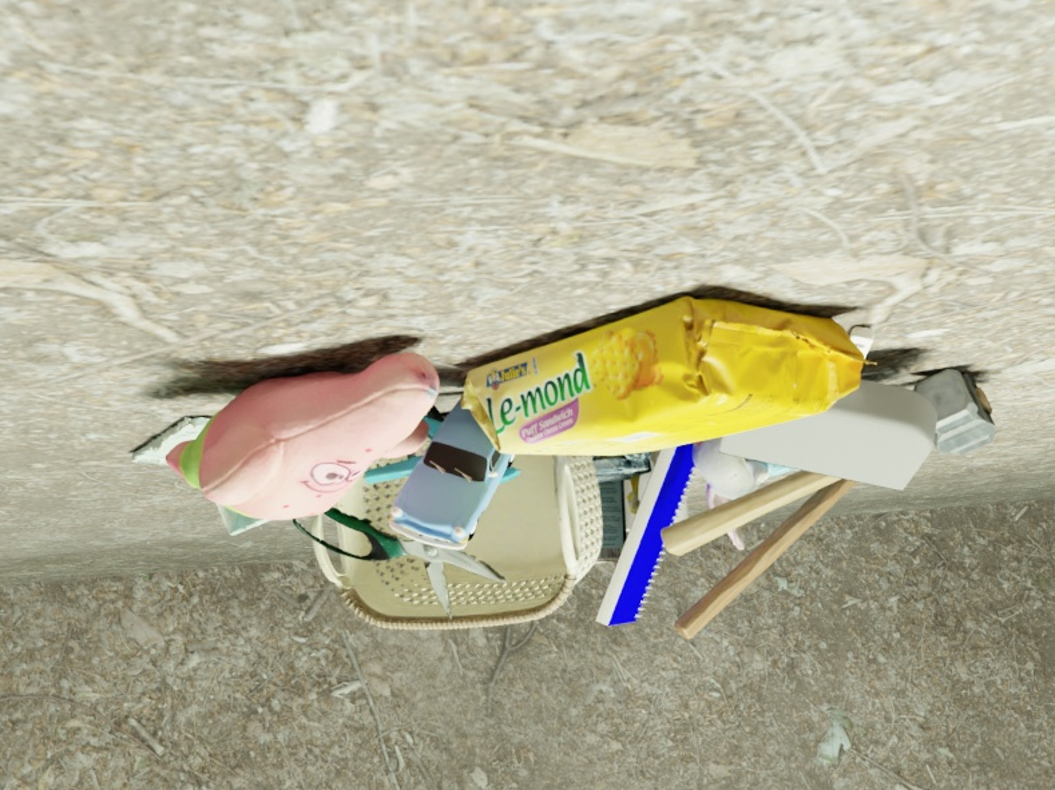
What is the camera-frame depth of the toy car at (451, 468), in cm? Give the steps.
Opposite edges: (470, 411), (402, 535)
Physical size across the view ≈ 10.0 cm
Apparent size = sqrt((470 - 402)^2 + (535 - 411)^2) = 141 px
Focal length ≈ 1230 px
Depth = focal length * physical size / apparent size = 1230 * 10.0 / 141 = 87.2 cm
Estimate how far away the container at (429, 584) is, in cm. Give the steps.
Opposite edges: (317, 562), (604, 535)
Physical size across the view ≈ 25.8 cm
Apparent size = sqrt((604 - 317)^2 + (562 - 535)^2) = 288 px
Depth = focal length * physical size / apparent size = 1230 * 25.8 / 288 = 110.2 cm
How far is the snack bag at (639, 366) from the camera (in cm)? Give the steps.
Opposite edges: (473, 416), (849, 334)
Physical size across the view ≈ 25.6 cm
Apparent size = sqrt((849 - 473)^2 + (416 - 334)^2) = 385 px
Depth = focal length * physical size / apparent size = 1230 * 25.6 / 385 = 81.8 cm
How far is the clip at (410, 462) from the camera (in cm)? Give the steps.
Opposite edges: (364, 475), (520, 472)
Physical size across the view ≈ 12.1 cm
Apparent size = sqrt((520 - 364)^2 + (475 - 472)^2) = 156 px
Depth = focal length * physical size / apparent size = 1230 * 12.1 / 156 = 95.4 cm
